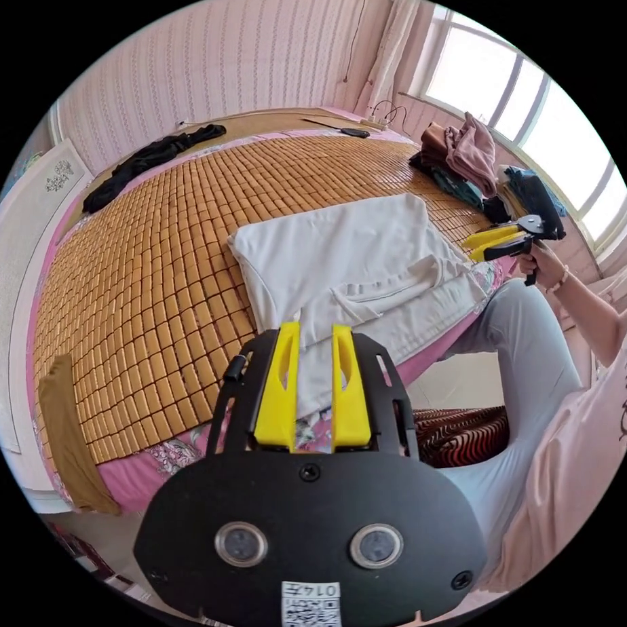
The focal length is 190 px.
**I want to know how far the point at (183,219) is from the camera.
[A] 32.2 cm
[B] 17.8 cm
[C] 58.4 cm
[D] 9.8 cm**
[A]

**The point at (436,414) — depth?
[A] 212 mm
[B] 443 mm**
[B]

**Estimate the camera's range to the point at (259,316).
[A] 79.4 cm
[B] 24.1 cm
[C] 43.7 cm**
[B]

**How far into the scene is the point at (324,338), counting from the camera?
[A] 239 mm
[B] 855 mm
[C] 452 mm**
[A]

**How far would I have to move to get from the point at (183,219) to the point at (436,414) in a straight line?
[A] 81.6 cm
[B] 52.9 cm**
[A]

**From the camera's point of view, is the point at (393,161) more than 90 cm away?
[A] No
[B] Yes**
[A]

